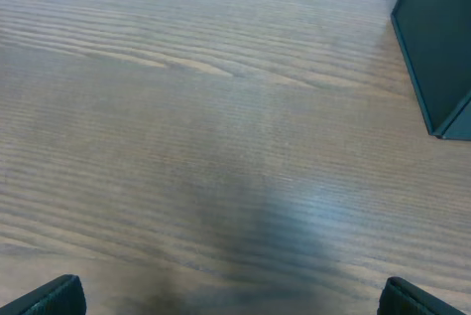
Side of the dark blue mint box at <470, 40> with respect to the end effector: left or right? Right.
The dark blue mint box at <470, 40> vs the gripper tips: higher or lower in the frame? Higher.
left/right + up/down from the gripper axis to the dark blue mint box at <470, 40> Right by 17.2cm, then up by 6.1cm.
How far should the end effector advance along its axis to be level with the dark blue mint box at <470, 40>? 17.6cm.
